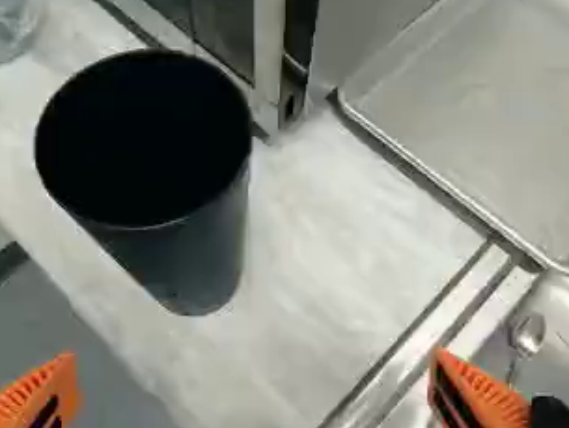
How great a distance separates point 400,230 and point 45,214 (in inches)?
11.16

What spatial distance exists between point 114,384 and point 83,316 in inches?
32.79

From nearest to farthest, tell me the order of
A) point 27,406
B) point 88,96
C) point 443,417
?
point 27,406 → point 443,417 → point 88,96

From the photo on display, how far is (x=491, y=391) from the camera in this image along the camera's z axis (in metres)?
0.145

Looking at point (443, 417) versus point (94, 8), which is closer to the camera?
point (443, 417)

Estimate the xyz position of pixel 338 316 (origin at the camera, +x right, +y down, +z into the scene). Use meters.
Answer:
(0.040, 0.077, 0.328)

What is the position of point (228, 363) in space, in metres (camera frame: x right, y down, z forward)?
(-0.040, 0.107, 0.307)

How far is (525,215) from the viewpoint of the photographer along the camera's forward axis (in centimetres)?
36.0

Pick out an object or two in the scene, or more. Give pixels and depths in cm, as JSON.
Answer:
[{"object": "shallow metal tray", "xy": [543, 94], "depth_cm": 41.5}]

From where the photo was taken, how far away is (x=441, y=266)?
1.144ft

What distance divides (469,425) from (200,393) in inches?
7.69

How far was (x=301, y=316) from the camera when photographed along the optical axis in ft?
1.070

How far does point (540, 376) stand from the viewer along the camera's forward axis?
20.13 inches

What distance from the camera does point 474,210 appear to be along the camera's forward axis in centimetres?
34.2

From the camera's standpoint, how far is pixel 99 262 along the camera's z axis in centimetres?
33.1

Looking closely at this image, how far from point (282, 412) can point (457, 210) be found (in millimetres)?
210

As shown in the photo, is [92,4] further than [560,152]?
Yes

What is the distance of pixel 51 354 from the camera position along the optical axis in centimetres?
104.9
